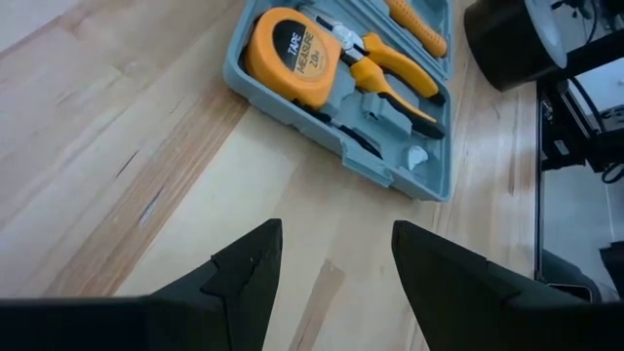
> Judging by the image, how wide do you think the round orange tape measure is? (in centimeters) Leave out the unit.
5.7
> Depth of the case from the viewer? (in centimeters) Leave out the unit.
24.3
